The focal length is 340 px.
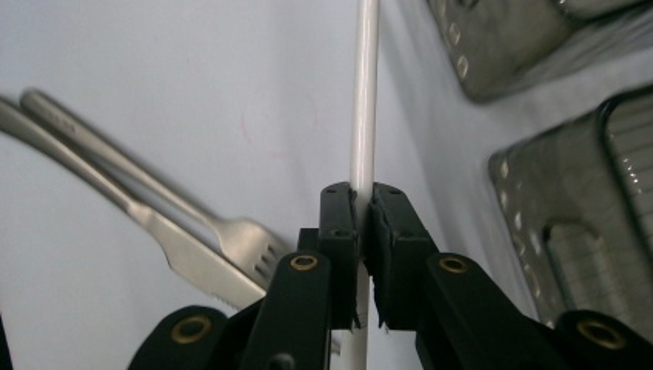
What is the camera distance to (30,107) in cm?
17.5

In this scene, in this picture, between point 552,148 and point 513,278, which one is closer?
point 552,148

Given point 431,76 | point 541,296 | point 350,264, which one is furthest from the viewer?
point 431,76

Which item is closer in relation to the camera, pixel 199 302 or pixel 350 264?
pixel 350 264

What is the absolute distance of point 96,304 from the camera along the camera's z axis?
0.17m

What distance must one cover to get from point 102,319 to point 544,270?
0.21 m

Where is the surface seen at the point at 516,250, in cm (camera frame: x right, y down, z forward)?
(9.2, 3.1, 16.0)

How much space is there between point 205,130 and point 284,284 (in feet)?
0.44

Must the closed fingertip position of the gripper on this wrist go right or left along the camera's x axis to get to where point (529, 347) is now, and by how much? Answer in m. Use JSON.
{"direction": "right", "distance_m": 0.020}

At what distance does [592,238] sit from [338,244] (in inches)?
3.64

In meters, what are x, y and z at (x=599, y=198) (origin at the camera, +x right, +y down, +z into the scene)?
(0.084, 0.004, 0.102)

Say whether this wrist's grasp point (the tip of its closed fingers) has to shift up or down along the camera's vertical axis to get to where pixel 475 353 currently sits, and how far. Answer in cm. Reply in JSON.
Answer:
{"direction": "down", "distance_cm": 1.8}

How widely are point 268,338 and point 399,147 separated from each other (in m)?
0.14

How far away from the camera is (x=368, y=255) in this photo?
90 mm

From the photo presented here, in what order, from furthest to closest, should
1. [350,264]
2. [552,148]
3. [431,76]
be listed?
[431,76] > [552,148] > [350,264]

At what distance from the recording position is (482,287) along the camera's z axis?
61mm

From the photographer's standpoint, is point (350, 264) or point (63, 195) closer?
point (350, 264)

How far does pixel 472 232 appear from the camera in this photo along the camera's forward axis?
0.17 meters

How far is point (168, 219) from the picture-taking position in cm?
17.0

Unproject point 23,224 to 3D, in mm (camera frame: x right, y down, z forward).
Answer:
(-156, 20, 172)

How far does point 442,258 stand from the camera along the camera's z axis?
70 mm

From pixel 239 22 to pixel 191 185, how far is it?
0.298 ft

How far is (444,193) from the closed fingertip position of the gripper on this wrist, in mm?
74

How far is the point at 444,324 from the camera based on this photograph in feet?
0.19

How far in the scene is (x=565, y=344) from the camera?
52mm

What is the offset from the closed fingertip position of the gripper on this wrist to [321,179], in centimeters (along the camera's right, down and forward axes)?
(-1.1, -0.9, 5.7)

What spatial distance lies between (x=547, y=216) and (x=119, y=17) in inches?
9.06
